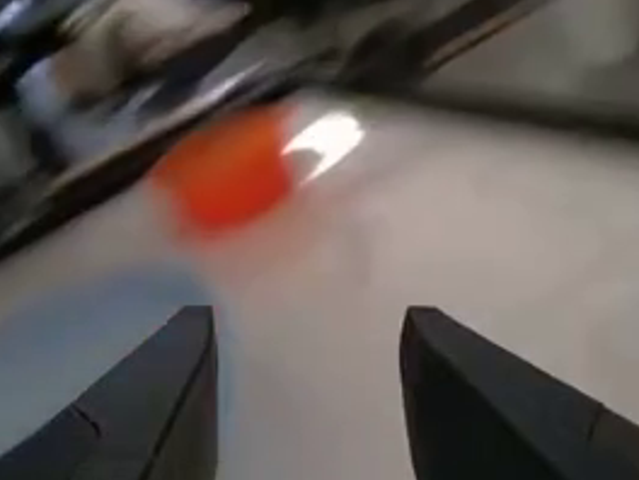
[request] the depth at the surface at <584, 473>? Reply in plain English.
[reply] Estimated at 0.066 m.
[request] How far does the surface at <327, 76> lie from the point of view of this shot? Reply in plain English.
[reply] Roughly 0.763 m from the viewpoint.
[request] How far would I have to move to get from the surface at <327, 76> to the surface at <231, 250> in a straight line? Reply in plain English.
[reply] I get 0.287 m.
[request] In terms of depth, which comes first from the camera: the surface at <32, 207> or the surface at <160, 442>? Reply in plain English.
[reply] the surface at <160, 442>
[request] Pick the farther one: the surface at <93, 78> or the surface at <494, 272>. Reply in plain English.
[reply] Looks like the surface at <93, 78>.
